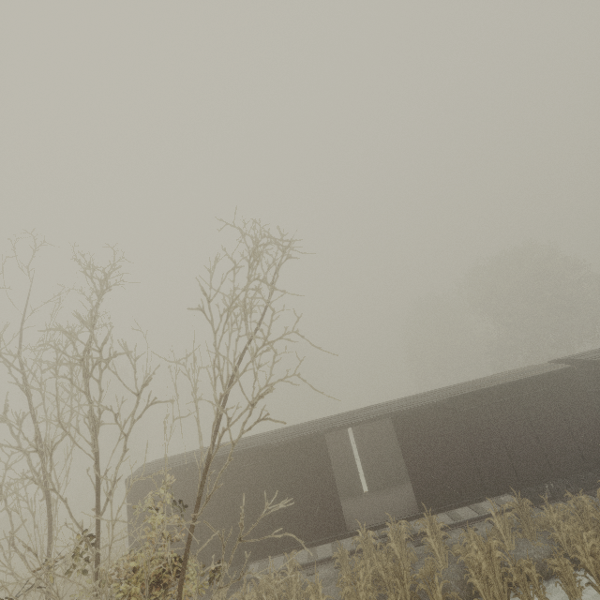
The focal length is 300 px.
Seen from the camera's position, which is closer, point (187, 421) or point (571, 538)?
point (571, 538)

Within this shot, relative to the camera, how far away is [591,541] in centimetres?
877

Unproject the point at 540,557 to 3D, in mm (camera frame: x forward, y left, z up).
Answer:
(9664, -7746, -8290)

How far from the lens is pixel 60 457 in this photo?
31688 mm

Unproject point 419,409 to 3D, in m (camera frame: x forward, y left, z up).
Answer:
(11.94, -4.76, -4.35)

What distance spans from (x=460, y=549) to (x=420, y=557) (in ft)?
6.23

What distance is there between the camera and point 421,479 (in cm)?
1133

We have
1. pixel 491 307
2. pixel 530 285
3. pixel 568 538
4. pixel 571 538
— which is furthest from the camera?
pixel 491 307

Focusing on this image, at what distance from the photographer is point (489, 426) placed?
11828mm

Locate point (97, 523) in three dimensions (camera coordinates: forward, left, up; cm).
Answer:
(518, 350, -386)

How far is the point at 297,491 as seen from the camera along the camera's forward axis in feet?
37.2

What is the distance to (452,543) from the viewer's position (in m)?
10.6

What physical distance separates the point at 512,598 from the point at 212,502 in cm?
1004

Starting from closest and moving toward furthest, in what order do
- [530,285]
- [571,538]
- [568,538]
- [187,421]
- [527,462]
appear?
[571,538] → [568,538] → [527,462] → [530,285] → [187,421]

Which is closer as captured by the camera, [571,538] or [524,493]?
[571,538]

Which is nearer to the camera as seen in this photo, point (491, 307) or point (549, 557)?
point (549, 557)

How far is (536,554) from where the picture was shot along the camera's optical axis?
973cm

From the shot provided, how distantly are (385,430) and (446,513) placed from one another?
395 cm

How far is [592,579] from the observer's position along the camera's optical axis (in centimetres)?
897
